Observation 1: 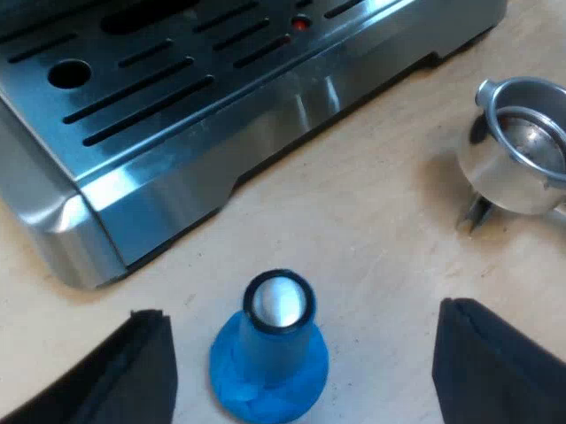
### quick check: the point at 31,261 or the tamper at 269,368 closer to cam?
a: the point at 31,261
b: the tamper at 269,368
b: the tamper at 269,368

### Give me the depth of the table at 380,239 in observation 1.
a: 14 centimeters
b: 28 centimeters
b: 28 centimeters

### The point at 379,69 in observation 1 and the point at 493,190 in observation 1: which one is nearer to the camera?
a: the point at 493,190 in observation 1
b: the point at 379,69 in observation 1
a: the point at 493,190 in observation 1

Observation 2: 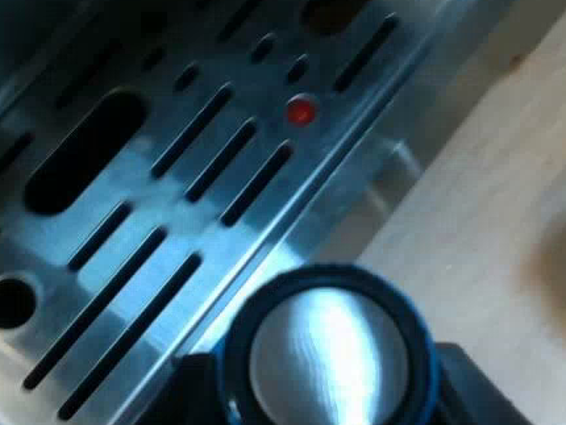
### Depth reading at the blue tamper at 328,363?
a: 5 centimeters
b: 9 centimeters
b: 9 centimeters

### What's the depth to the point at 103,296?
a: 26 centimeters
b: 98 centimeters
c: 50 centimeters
a: 26 centimeters

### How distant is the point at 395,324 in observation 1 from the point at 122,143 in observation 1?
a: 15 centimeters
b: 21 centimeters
a: 15 centimeters

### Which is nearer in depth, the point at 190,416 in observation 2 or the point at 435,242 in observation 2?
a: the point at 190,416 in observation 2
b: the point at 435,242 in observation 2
a: the point at 190,416 in observation 2

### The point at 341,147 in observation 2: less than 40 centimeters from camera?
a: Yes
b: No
a: Yes

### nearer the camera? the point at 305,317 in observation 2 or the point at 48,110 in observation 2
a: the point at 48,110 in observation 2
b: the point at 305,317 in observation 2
b: the point at 305,317 in observation 2

